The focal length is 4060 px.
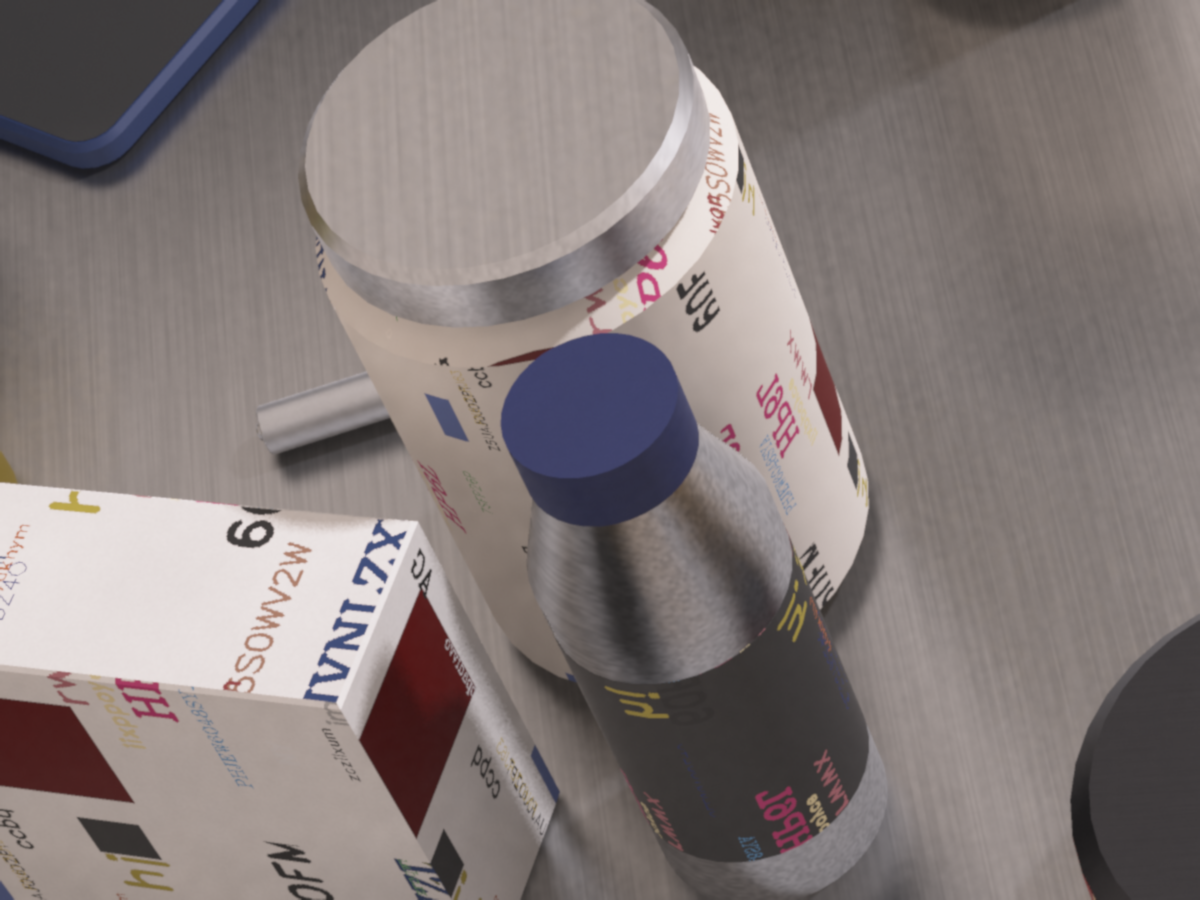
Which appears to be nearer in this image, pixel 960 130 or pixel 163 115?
pixel 960 130

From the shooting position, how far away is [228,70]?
0.91m

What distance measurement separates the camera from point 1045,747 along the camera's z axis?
73.6 centimetres

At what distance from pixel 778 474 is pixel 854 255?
101mm

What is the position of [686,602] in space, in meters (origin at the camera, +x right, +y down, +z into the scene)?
(0.014, 0.025, 0.667)

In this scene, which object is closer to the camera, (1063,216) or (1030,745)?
(1030,745)

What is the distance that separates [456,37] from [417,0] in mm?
198

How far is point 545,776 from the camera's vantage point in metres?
0.75

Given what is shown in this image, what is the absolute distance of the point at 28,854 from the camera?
76.0 centimetres

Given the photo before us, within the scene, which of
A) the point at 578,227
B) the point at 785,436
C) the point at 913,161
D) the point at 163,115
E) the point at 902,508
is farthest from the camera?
the point at 163,115

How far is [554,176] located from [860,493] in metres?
0.12

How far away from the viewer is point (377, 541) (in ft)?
2.28

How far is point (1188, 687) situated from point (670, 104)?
0.436 ft

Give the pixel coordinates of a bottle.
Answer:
(690, 626)

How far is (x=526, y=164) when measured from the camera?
688mm

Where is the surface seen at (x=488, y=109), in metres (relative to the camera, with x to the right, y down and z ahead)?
(-0.019, -0.059, 0.699)

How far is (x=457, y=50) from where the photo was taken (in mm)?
711

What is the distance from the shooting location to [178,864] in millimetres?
743
